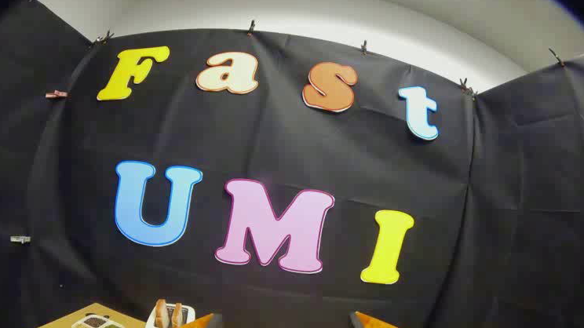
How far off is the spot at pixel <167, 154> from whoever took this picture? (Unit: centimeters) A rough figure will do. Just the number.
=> 76
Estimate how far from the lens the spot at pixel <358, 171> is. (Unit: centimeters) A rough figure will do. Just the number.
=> 82
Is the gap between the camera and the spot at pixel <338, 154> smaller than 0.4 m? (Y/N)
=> N
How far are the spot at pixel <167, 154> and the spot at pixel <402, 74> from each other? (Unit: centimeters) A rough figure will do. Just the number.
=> 94
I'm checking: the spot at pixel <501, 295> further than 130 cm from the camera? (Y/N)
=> N
